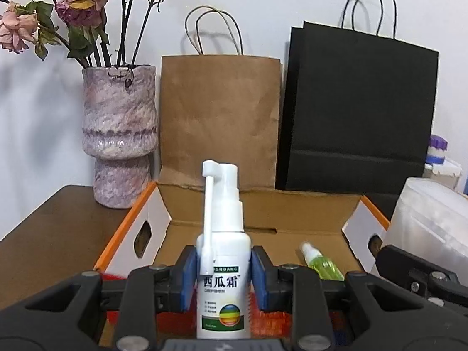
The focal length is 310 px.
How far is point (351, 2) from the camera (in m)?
0.490
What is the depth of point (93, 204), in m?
0.533
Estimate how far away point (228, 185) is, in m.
0.154
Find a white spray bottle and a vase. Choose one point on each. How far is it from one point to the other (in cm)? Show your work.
White spray bottle: pixel (222, 245), depth ≈ 14.1 cm
Vase: pixel (118, 95), depth ≈ 44.5 cm
Offset across the image ≈ 22.5 cm
Depth offset = 44.5 − 14.1 = 30.4 cm
Straight-line distance = √(offset across the image² + depth offset²) = √(22.5² + 30.4²) = 37.8 cm
